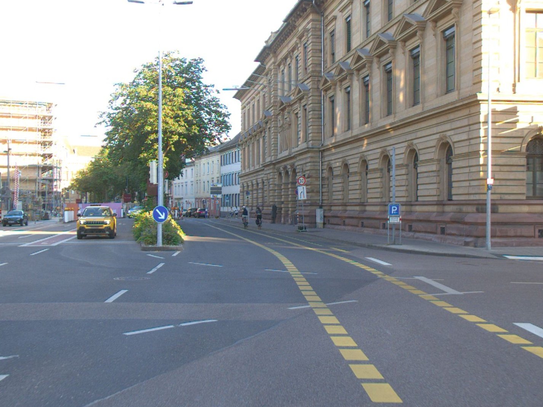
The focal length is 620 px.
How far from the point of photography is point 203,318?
8783 millimetres

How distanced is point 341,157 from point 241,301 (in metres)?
32.3

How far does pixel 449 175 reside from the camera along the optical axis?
1109 inches

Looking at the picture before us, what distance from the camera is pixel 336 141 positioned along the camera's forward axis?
4333 cm

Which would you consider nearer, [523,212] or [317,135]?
[523,212]

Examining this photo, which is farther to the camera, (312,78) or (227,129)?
(312,78)

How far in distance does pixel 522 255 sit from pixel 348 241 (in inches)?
395

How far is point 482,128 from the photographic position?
24.2 m

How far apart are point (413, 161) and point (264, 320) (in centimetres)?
2446

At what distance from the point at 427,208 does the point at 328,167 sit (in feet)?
53.6

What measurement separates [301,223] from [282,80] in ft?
53.2

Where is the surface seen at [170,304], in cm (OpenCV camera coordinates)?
(-163, 155, 986)

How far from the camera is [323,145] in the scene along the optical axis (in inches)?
1822

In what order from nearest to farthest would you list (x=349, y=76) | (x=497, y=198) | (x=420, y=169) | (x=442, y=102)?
1. (x=497, y=198)
2. (x=442, y=102)
3. (x=420, y=169)
4. (x=349, y=76)

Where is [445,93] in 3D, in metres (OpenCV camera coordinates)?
(7.96, -4.78, 28.29)

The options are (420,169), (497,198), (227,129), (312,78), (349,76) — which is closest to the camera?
(497,198)

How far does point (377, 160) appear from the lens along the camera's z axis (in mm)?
35439

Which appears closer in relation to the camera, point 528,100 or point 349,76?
point 528,100

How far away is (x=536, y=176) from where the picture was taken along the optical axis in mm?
25524

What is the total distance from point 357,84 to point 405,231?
1162cm

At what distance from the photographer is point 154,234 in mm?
23767

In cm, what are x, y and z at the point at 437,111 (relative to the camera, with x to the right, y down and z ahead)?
(743, -393, 2761)

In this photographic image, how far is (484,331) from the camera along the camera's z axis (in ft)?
26.1
